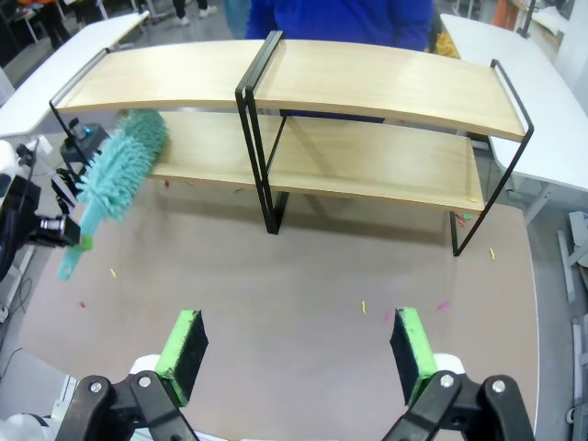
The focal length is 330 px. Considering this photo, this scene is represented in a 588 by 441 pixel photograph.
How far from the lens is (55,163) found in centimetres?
209.5

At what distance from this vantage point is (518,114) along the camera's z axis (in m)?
0.40

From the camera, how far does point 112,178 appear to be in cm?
49.5

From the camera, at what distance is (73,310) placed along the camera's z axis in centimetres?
63.6

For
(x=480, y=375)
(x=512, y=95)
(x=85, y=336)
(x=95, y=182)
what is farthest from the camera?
(x=85, y=336)

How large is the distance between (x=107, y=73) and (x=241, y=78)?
30.5cm

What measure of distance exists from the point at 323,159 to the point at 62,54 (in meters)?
2.01

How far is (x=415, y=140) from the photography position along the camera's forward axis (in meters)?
0.62

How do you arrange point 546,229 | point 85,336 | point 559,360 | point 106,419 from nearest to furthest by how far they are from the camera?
1. point 106,419
2. point 85,336
3. point 559,360
4. point 546,229

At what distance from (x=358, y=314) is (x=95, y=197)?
51.2 cm

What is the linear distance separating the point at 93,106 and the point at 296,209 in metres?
0.48

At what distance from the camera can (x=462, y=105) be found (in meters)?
0.41

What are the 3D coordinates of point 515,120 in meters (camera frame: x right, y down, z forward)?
(0.324, -0.156, 0.391)

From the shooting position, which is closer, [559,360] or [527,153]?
[527,153]

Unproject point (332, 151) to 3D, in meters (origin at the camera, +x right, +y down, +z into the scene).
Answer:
(0.072, -0.145, 0.615)

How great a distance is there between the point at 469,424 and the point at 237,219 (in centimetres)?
68.9

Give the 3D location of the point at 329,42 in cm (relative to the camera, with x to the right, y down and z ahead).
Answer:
(6.1, -31.7, 50.7)

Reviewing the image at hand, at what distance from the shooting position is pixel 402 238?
2.249 feet

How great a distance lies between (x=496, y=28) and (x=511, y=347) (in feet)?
5.47

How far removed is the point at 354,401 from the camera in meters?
0.52

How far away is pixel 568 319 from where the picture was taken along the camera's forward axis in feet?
3.87

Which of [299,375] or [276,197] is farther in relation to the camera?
[276,197]

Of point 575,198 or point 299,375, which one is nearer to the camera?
point 299,375
